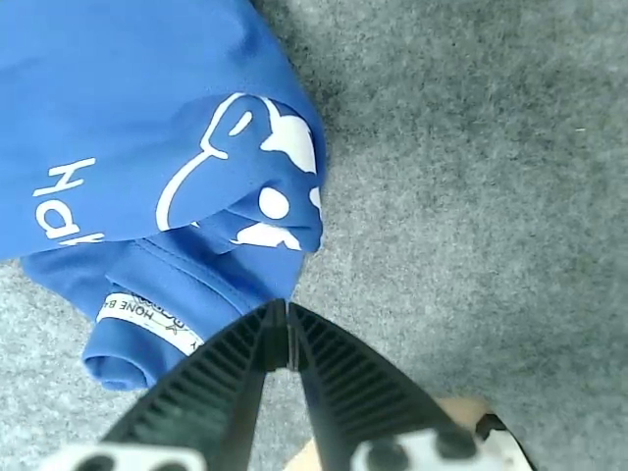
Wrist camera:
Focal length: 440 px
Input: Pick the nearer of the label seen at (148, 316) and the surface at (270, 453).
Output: The label seen at (148, 316)
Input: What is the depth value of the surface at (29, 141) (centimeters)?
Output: ~16 cm
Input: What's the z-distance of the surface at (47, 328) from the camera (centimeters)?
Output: ~23 cm
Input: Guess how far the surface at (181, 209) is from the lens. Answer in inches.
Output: ~6 in
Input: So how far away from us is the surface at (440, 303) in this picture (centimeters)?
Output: ~21 cm
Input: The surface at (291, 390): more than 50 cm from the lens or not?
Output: No
